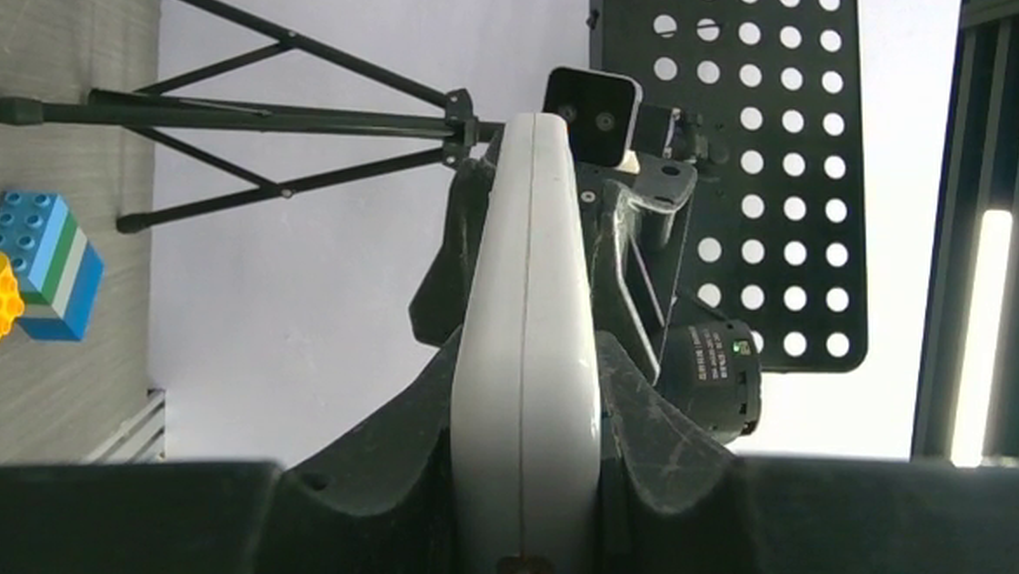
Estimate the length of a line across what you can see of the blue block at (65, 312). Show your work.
True size ~ 6.1 cm
Edge pixels: (40, 340), (101, 274)
Size in the image = sqrt((101 - 40)**2 + (340 - 274)**2) = 90 px
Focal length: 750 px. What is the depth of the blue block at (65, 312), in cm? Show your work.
Depth = focal length * true size / size in the image = 750 * 6.1 / 90 = 50.8 cm
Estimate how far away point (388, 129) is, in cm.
60.2
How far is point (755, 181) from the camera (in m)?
0.720
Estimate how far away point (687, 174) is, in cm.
30.2
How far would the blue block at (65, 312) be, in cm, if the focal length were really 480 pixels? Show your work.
Depth = focal length * true size / size in the image = 480 * 6.1 / 90 = 32.5 cm
